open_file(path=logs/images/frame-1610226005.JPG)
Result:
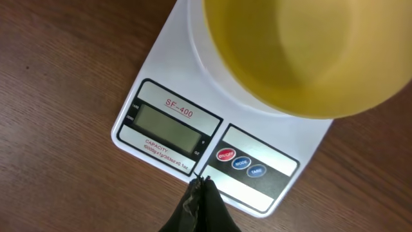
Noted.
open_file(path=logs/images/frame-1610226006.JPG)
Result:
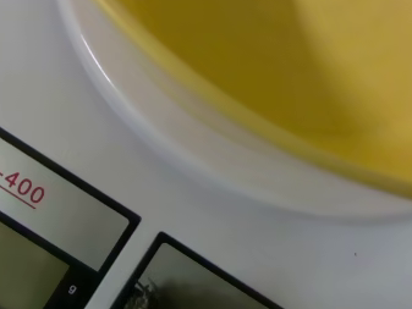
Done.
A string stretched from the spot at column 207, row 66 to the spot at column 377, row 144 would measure 39mm.
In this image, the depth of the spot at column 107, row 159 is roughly 95mm.
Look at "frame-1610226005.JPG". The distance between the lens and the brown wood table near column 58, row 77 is 175mm.
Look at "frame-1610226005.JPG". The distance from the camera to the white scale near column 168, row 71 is 157mm.
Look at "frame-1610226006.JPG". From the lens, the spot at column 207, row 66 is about 88mm away.
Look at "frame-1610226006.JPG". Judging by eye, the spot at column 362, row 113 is 90mm from the camera.
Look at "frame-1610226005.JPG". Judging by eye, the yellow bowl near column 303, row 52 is 143mm from the camera.
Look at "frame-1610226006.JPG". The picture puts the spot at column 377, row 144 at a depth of 86mm.
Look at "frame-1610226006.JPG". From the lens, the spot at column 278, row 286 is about 100mm away.
